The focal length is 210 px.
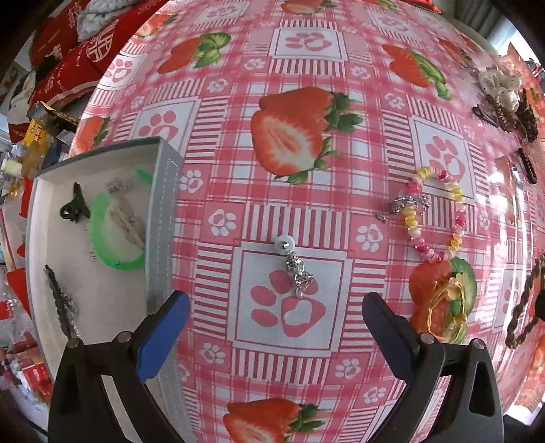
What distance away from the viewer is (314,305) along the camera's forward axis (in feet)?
0.420

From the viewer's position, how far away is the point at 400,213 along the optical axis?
12.8cm

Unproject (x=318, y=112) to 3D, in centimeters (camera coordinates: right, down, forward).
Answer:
(3.3, -9.2, 14.0)

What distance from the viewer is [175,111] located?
0.497 ft

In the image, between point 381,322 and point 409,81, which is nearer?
point 381,322

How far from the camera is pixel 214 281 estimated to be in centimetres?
13.5

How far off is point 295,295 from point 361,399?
10.8cm

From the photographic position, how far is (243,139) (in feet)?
0.468

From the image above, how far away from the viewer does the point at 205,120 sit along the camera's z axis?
5.80 inches

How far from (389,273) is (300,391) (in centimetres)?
10.7

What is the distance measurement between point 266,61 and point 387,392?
308mm

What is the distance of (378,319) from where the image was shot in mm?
87

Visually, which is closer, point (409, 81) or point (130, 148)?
point (130, 148)

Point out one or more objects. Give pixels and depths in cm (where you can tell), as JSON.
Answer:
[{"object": "dark hair clip", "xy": [61, 307]}, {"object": "green bangle", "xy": [116, 262]}, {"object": "grey tray", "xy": [164, 204], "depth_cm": 12.1}, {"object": "white bead", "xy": [280, 245], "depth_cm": 13.3}]

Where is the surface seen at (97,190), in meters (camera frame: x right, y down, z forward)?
(-0.161, -0.039, 0.137)

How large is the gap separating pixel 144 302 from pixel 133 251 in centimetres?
4.0

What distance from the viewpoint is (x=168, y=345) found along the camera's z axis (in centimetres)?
7.9

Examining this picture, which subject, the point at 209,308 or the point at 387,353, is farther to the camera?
the point at 209,308
